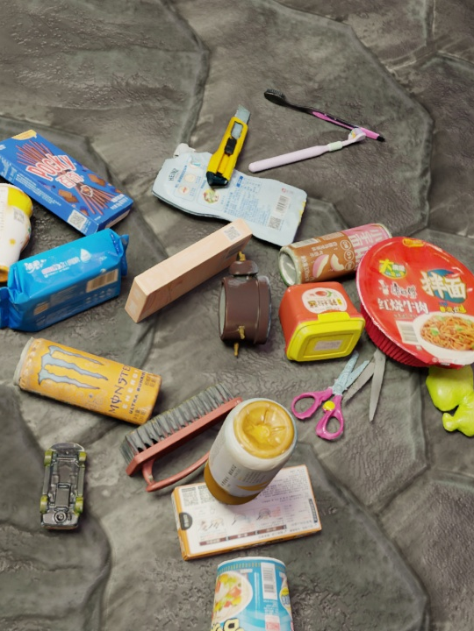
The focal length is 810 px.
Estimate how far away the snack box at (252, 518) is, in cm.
87.5
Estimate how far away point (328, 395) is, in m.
0.975
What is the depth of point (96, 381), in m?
0.836
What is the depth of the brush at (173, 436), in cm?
87.4
